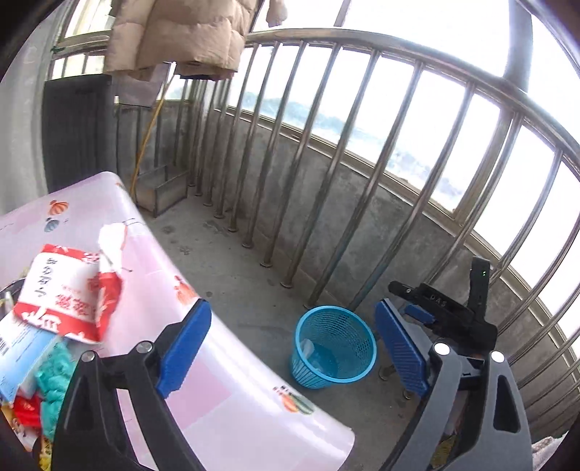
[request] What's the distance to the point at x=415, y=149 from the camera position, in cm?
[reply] 55.3 centimetres.
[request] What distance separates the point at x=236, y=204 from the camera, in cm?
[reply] 112.9 centimetres.
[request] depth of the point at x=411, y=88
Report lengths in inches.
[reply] 16.5 inches.
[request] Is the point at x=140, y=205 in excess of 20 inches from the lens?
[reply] Yes.
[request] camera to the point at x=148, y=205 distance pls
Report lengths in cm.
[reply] 109.4 centimetres.
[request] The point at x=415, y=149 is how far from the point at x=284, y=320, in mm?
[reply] 766 millimetres.
